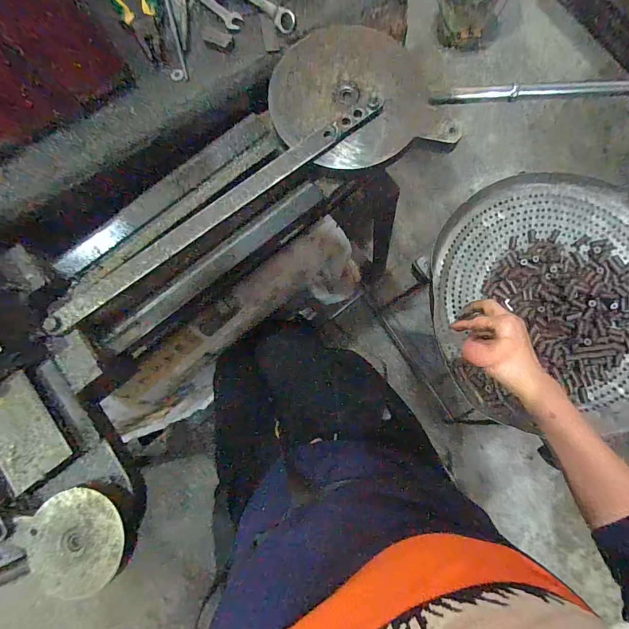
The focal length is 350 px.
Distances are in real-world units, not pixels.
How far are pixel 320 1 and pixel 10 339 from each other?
58.1 cm

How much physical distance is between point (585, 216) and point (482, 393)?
0.339 metres

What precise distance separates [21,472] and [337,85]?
0.563 meters

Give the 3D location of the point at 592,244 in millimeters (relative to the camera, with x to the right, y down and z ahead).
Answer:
(451, -113, 519)

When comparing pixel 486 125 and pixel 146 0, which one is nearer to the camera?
pixel 146 0

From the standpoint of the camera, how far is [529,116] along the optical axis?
123.7 centimetres

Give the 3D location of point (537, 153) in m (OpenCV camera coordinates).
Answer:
(0.879, -0.630, 1.276)

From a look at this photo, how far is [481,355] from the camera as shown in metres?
0.399

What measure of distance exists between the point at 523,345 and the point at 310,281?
1.088ft

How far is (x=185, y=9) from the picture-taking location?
1.700 feet

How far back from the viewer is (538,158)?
1.279 metres

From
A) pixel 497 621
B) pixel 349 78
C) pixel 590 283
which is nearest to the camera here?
pixel 497 621

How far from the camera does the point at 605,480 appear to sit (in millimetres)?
322

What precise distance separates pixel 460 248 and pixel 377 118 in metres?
0.248

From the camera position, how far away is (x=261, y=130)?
18.34 inches

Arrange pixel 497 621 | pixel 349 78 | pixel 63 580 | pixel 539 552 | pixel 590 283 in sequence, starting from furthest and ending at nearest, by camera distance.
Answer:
pixel 539 552 → pixel 590 283 → pixel 349 78 → pixel 63 580 → pixel 497 621

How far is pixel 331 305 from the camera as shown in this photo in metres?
0.607

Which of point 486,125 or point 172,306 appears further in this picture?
point 486,125

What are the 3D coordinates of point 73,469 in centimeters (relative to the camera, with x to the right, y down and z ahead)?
(-26.0, 16.9, 40.5)

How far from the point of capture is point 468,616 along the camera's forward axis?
180mm

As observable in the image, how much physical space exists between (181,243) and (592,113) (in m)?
1.558

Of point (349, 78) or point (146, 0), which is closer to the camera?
point (349, 78)

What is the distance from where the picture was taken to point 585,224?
52.5cm
